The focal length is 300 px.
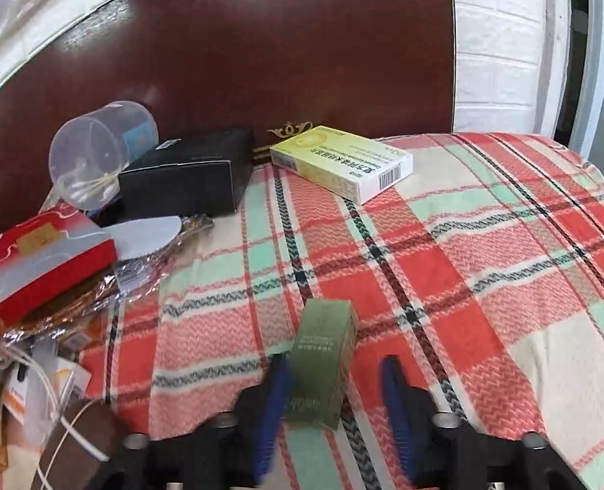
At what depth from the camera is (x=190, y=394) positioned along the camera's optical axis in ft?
0.48

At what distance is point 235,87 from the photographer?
272 millimetres

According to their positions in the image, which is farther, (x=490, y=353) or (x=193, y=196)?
(x=193, y=196)

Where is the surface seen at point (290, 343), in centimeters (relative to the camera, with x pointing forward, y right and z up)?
(15.6, -0.6, -5.2)

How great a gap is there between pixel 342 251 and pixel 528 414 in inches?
5.80

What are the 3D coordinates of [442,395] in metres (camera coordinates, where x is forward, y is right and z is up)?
(0.121, 0.066, -0.071)

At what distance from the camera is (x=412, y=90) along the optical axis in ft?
0.96

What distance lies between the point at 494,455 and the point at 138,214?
273 millimetres

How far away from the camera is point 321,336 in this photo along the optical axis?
0.14m

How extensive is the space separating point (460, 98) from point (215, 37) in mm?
314

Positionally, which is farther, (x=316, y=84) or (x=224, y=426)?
(x=316, y=84)

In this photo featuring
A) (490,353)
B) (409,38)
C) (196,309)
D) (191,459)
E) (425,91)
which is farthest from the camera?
(425,91)

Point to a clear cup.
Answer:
(95, 150)

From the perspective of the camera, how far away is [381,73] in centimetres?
27.8

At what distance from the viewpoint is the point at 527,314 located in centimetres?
13.8

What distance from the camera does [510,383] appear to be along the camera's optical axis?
0.375 feet

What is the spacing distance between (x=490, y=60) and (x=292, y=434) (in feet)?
1.54

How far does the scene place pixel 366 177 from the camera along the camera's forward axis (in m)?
0.21
